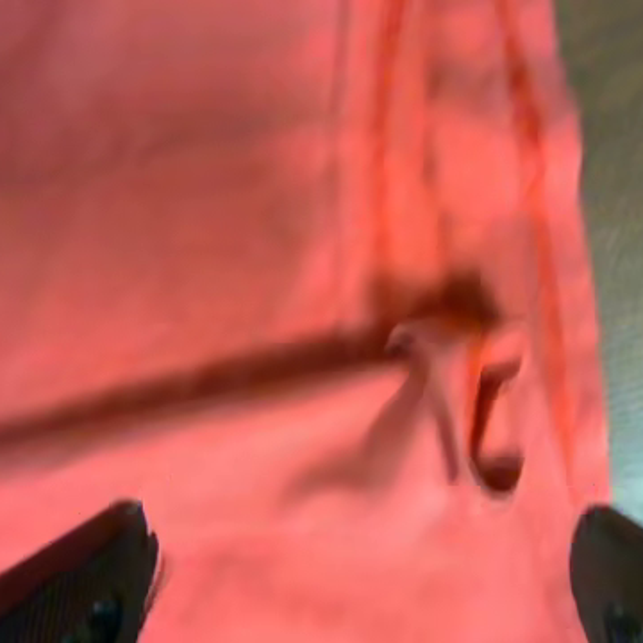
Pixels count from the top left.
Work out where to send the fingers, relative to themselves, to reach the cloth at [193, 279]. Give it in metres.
left 0.058, up 0.001 and forward 0.115
